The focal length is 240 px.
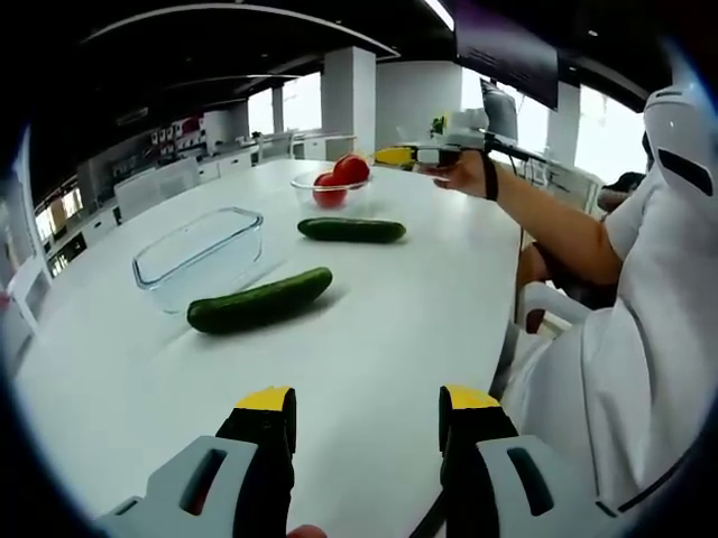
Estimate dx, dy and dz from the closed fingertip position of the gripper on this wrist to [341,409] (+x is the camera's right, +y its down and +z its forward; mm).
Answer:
(-15, 50, 27)

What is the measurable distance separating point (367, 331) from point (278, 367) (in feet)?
0.284

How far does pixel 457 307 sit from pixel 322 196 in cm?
32.8

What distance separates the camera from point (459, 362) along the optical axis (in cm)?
18.3

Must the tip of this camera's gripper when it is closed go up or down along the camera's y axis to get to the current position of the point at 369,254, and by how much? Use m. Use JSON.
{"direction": "up", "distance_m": 0.073}

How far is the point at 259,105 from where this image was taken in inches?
198.94

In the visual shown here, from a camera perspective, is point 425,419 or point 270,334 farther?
point 270,334

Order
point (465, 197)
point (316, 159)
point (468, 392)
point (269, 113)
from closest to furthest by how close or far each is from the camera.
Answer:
point (468, 392) → point (465, 197) → point (316, 159) → point (269, 113)

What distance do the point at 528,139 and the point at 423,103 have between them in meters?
2.058

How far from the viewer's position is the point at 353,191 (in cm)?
42.9

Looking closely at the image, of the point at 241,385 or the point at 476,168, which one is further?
the point at 476,168

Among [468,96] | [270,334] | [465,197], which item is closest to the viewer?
[270,334]

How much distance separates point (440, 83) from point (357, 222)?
4648mm

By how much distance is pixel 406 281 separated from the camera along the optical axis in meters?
0.275

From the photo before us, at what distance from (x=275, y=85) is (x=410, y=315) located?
7.178m

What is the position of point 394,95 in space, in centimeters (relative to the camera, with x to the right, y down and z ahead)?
(55.7, -350.9, 376.2)

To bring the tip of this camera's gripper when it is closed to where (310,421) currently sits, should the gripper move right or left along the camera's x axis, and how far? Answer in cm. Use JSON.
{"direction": "left", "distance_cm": 3.8}

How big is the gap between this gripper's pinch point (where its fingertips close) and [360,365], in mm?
65

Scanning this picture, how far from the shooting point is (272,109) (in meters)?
5.020

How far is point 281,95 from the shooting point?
4758mm

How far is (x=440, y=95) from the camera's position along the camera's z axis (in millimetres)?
3338

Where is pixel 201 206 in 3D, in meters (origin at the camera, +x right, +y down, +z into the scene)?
(-0.479, -0.189, 0.549)

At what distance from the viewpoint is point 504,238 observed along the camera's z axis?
380 mm

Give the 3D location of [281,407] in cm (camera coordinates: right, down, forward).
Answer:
(-3.4, 5.4, 8.0)

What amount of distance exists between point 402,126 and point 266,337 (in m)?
4.901

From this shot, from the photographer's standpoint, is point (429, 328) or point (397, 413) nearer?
point (397, 413)

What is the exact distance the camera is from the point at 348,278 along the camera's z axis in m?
0.281
